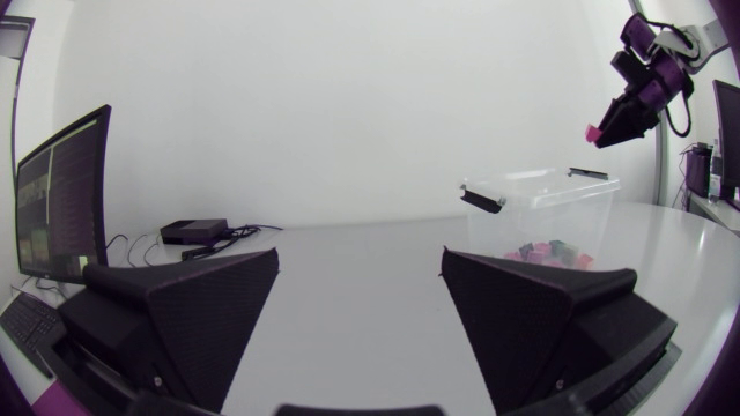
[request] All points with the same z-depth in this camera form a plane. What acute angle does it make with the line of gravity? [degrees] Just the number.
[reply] 15
